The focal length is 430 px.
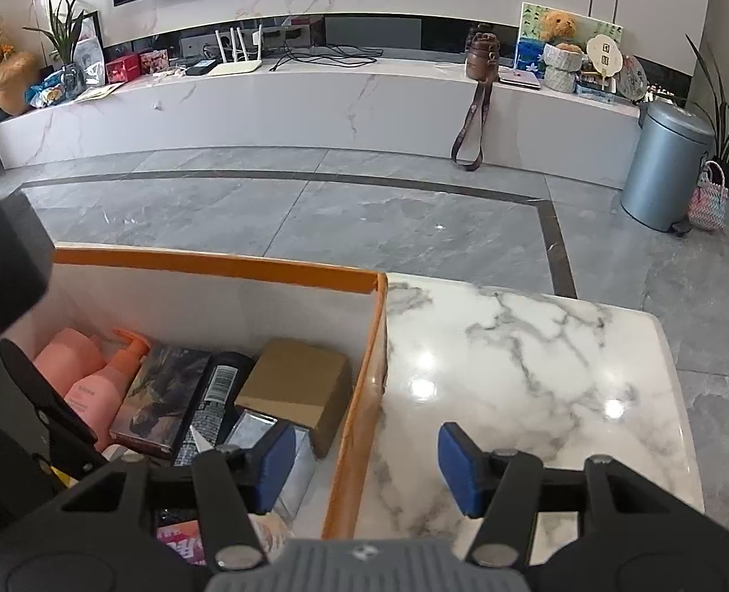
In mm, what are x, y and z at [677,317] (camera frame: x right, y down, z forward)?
(814, 42, 926)

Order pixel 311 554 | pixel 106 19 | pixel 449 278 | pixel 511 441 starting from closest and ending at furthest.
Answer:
1. pixel 311 554
2. pixel 511 441
3. pixel 449 278
4. pixel 106 19

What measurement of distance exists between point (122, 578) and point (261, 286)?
0.228 m

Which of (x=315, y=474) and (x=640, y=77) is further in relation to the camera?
(x=640, y=77)

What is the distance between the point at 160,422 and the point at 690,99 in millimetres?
1962

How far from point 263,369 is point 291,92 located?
1379mm

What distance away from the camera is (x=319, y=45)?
1.529 meters

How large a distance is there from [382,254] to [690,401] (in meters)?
0.817

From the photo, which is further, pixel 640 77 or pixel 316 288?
pixel 640 77

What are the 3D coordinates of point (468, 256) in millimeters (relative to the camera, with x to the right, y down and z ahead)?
(261, -101, 1080)

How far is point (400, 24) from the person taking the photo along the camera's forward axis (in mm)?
1433

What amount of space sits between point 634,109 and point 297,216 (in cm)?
121.9

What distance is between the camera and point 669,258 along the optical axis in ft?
3.618

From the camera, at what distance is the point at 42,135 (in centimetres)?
165.3

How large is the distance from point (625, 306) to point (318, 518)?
0.986 metres

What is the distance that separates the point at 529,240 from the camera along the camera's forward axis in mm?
1138

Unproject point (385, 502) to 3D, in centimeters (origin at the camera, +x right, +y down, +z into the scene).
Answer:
(1.3, 13.2, 25.8)

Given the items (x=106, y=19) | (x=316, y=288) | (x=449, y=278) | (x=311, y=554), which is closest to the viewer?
(x=311, y=554)

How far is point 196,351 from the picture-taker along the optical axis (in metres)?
0.319

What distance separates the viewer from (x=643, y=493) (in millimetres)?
67

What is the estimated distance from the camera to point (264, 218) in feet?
3.989

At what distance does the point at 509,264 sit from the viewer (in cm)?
105.8

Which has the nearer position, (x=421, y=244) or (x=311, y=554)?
(x=311, y=554)
